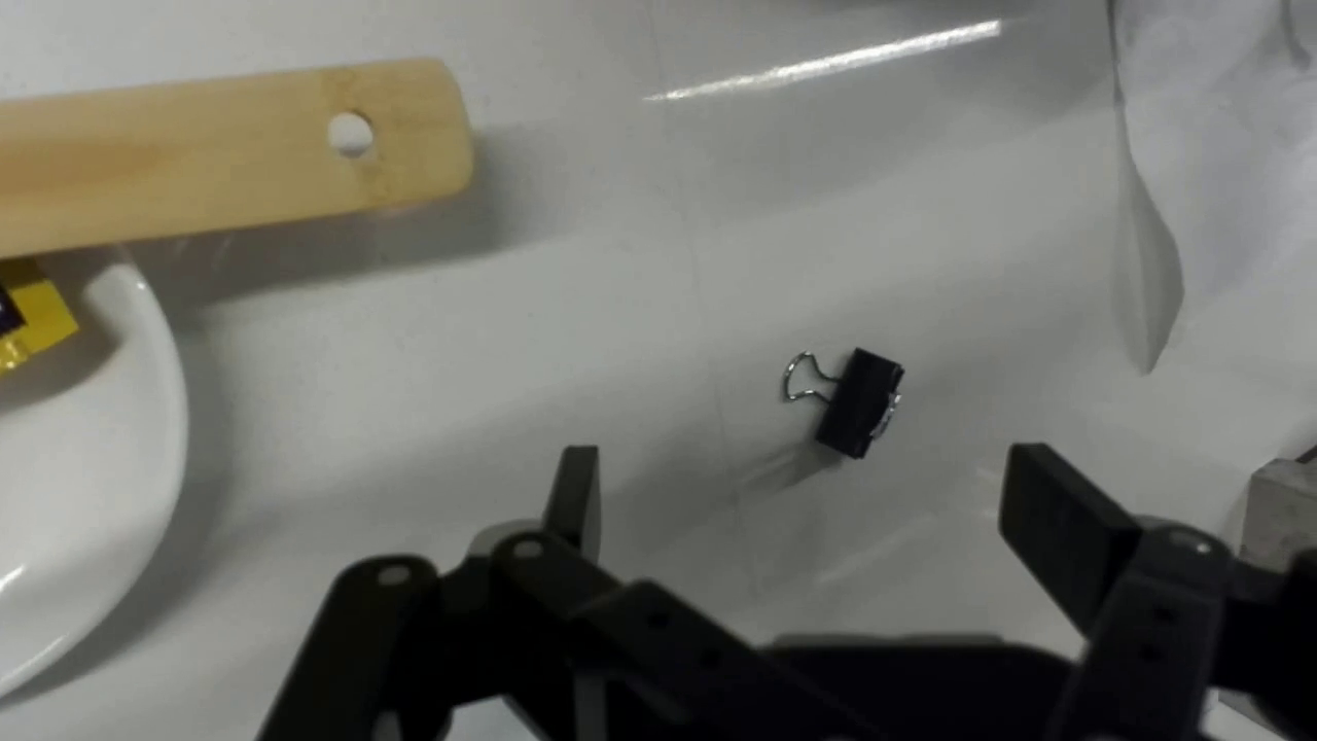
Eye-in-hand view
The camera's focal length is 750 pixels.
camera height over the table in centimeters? 17.6 cm.
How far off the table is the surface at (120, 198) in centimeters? 3.0 cm.
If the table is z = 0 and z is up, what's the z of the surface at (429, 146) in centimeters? 3.1 cm.
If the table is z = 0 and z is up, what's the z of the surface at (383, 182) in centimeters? 3.1 cm.
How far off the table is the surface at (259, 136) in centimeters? 3.0 cm.
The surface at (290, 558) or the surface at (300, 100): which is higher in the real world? The surface at (300, 100).
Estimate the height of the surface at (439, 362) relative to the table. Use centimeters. 0.0 cm.
